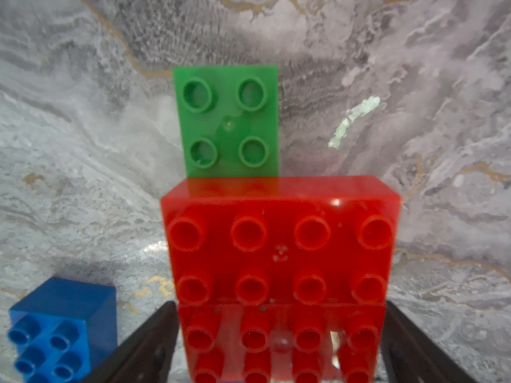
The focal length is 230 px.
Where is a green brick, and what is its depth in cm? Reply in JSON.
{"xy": [226, 98], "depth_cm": 6.9}
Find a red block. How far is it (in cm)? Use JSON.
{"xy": [278, 341], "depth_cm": 7.3}
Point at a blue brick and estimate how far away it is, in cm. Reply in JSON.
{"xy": [62, 333], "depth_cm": 9.5}
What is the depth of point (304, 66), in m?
0.085
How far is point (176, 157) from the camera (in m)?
0.095
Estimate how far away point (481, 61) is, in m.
0.085
